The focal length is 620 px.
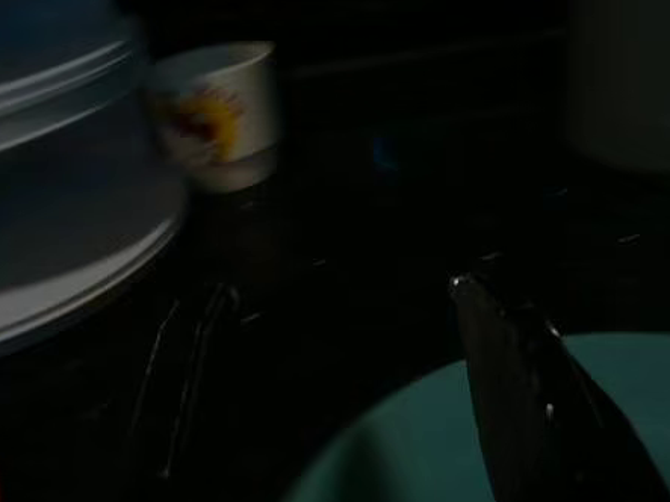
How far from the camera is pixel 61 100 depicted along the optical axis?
26.4 cm

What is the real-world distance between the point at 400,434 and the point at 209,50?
306 millimetres

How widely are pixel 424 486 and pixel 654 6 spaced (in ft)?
0.856

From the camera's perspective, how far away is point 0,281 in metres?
0.299

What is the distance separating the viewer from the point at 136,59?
0.310 m

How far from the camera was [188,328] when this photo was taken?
8.2 centimetres

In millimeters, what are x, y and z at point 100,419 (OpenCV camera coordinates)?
(-91, 65, 239)

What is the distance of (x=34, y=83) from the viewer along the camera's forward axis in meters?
0.255

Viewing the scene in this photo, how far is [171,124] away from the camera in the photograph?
0.372 m

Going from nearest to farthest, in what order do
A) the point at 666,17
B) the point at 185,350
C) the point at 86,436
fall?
the point at 185,350
the point at 86,436
the point at 666,17

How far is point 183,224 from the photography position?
364 mm

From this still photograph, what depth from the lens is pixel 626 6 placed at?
311 mm

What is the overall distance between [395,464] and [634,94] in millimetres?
253

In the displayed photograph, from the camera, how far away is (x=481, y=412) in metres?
0.094

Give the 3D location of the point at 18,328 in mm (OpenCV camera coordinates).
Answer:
(-143, 35, 275)

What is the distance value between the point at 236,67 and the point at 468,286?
11.64 inches

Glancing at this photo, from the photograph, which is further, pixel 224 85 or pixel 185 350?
pixel 224 85

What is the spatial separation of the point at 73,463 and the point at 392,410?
11.6 cm

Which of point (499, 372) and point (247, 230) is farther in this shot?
point (247, 230)

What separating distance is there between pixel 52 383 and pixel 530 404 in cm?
23.5

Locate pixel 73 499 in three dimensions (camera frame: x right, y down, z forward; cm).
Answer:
(-8.6, 8.2, 20.5)

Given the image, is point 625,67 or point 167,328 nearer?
point 167,328

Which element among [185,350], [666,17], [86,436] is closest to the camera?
[185,350]
